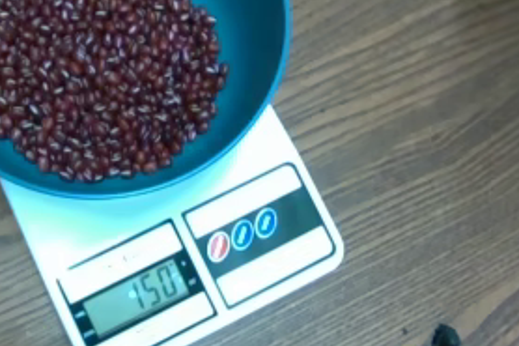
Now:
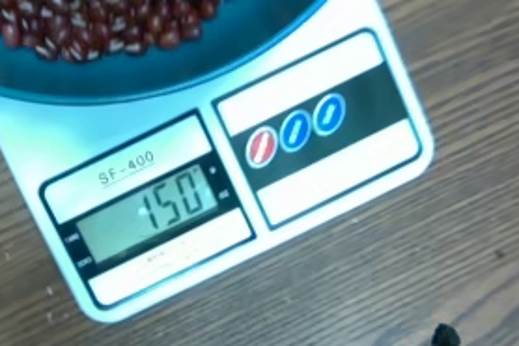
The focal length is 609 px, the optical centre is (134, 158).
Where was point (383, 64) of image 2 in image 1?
[302, 187]
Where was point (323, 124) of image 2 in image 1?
[262, 230]
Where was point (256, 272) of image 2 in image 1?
[220, 345]
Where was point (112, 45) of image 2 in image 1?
[111, 171]
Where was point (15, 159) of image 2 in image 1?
[39, 255]
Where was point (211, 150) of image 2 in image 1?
[182, 248]
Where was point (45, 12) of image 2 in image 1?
[67, 149]
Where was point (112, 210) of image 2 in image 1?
[110, 293]
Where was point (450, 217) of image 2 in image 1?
[364, 302]
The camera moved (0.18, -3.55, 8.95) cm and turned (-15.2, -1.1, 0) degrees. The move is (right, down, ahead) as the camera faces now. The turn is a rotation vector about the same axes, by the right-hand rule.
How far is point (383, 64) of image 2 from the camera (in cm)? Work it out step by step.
Match in image 1: (302, 187)
Lens distortion: small
Without the rotation = (302, 187) rotated by (15.2, 1.1, 0) degrees = (319, 23)
Shift in x = 319 − 383 = -64 px
Pixels from centre = 319 − 134 = 185 px
Depth = (focal length × move right − pixels from centre × move ahead) / shift = (609 × 0.18 − 185 × 8.95) / (-64) = (109.62 − 1655.75) / (-64) = -1546.13 / (-64) = 24.2 cm
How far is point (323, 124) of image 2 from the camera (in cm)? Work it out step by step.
Match in image 1: (262, 230)
Lens distortion: small
Without the rotation = (262, 230) rotated by (15.2, 1.1, 0) degrees = (275, 67)
Shift in y = 67 − 124 = -57 px
Pixels from centre = 67 − 158 = -91 px
Depth = (focal length × move down − pixels from centre × move ahead) / shift = (609 × (-3.55) − (-91) × 8.95) / (-57) = (-2161.95 − (-814.45)) / (-57) = -1347.5 / (-57) = 23.6 cm
